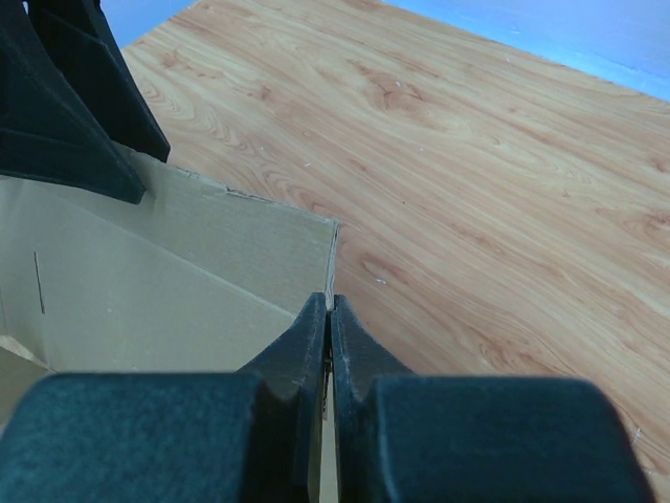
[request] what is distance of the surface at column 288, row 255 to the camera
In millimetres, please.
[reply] 187
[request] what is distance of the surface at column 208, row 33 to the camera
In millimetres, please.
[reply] 626
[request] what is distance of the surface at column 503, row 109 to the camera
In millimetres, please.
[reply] 454
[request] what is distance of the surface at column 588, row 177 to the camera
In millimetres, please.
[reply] 392
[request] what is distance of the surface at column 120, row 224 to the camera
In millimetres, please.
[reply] 222
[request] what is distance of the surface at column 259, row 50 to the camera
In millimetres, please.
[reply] 582
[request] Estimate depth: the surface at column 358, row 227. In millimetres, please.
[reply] 401
